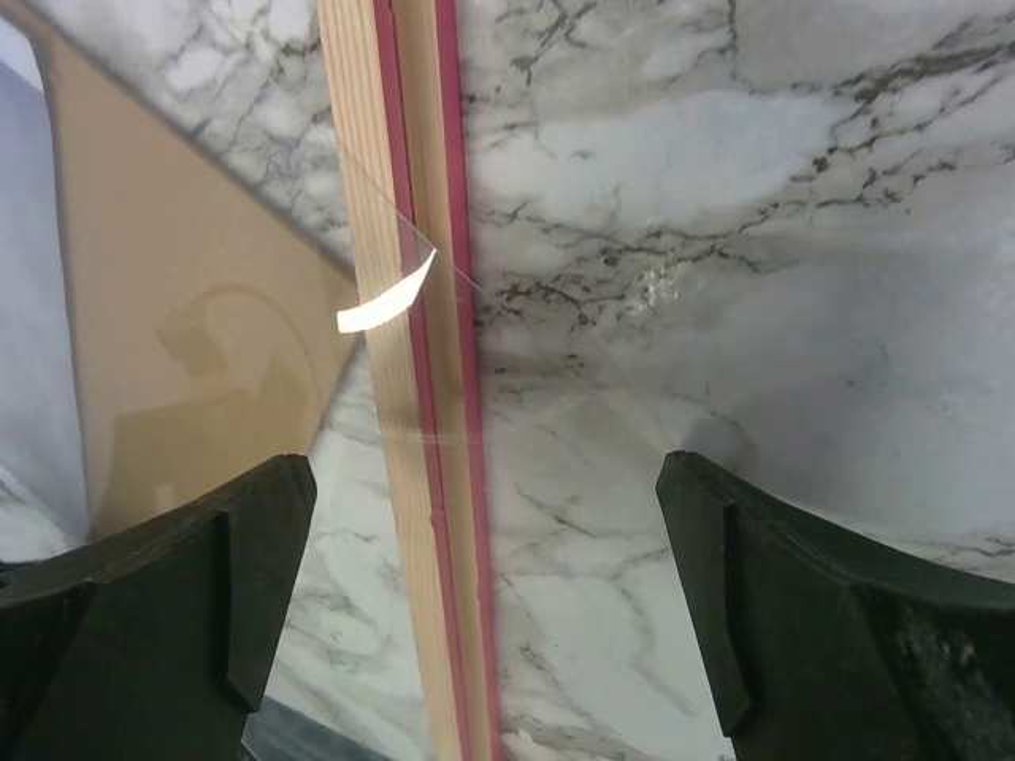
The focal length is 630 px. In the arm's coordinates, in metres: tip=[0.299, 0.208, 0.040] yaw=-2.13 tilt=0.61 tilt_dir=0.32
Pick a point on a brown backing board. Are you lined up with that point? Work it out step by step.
Brown backing board: at (213, 355)
Spot straight below the gripper: (534, 416)
Error right in the picture ≈ -0.123 m
Error up in the picture ≈ -0.006 m, ignoring height (the point only appears above the landing spot because of the viewpoint)
Picture right, in the arm's axes = (cos(yaw), sin(yaw)) = (cos(-2.13), sin(-2.13)) = (-0.531, -0.848)
Picture up, in the arm's axes = (-sin(yaw), cos(yaw)) = (0.848, -0.531)
Move = error right × picture right + error up × picture up = -0.123 × (-0.531, -0.848) + (-0.006) × (0.848, -0.531) = (0.060, 0.107) m
Goal = tip + move = (0.299, 0.208) + (0.060, 0.107) = (0.359, 0.315) m
Distance to move = √(0.060² + 0.107²) = 0.123 m
Lined up (within 0.02 m)? 0.123 ≥ 0.02, so no
